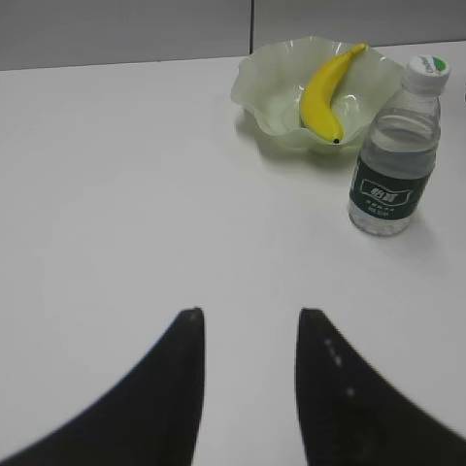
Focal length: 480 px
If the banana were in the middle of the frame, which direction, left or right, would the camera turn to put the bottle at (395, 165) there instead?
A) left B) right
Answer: B
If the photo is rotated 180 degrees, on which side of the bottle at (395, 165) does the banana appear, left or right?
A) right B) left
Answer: A
